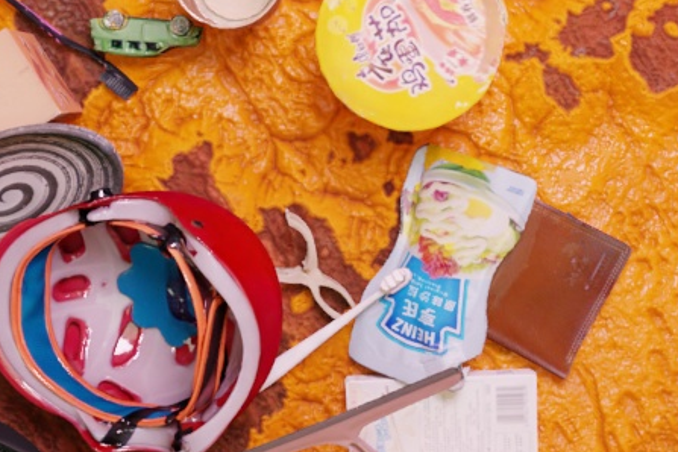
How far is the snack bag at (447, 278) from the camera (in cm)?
111.6
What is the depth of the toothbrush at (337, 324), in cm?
112.8
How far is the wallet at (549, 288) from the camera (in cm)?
113.1
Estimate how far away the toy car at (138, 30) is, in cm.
110.6
